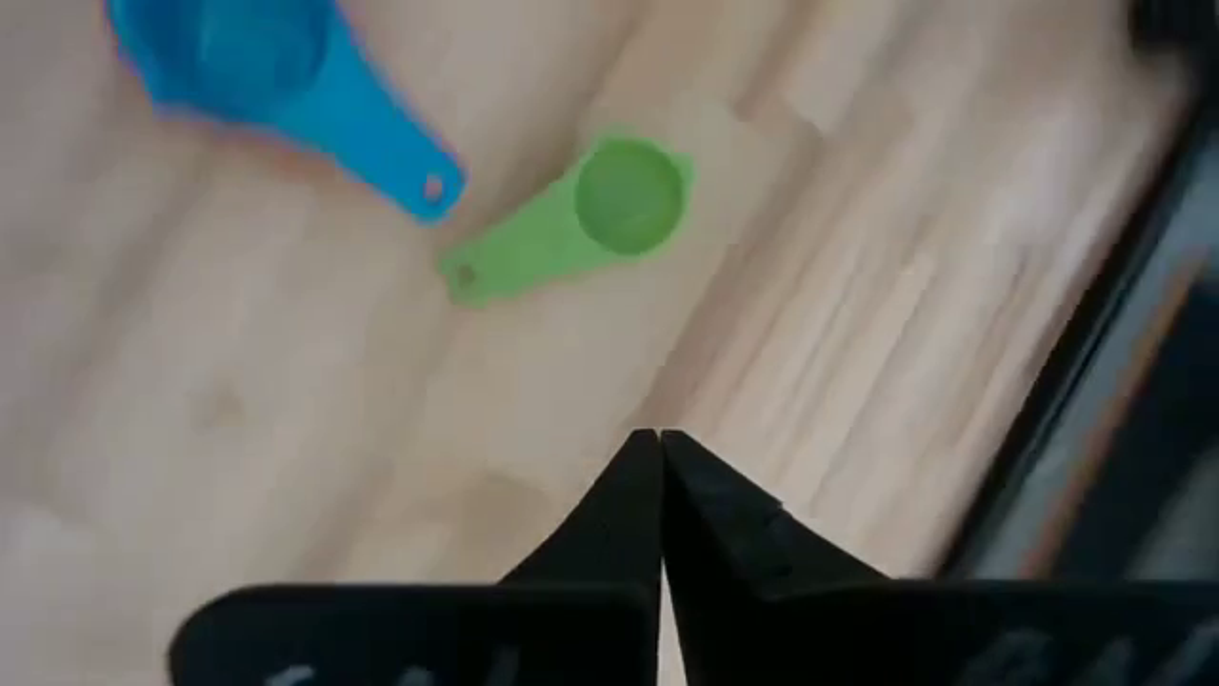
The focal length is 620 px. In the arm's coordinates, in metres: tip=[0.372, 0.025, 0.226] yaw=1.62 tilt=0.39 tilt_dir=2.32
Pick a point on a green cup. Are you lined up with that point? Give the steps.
Green cup: at (606, 212)
Going straight down, the gripper lands at: (491, 333)
Gap right in the picture: about 0.057 m
Gap up in the picture: about 0.064 m
Picture right, in the arm's axes = (cos(yaw), sin(yaw)) = (cos(1.62), sin(1.62)) = (-0.049, 0.999)
Picture up, in the arm's axes = (-sin(yaw), cos(yaw)) = (-0.999, -0.049)
Move = gap right * picture right + gap up * picture up = 0.057 * (-0.049, 0.999) + 0.064 * (-0.999, -0.049) = (-0.067, 0.054) m
New position = tip + move = (0.372, 0.025) + (-0.067, 0.054) = (0.305, 0.079) m
Distance to move = sqrt((-0.067)^2 + 0.054^2) = 0.086 m
Lined up (within 0.02 m)? 0.086 >= 0.02, so no
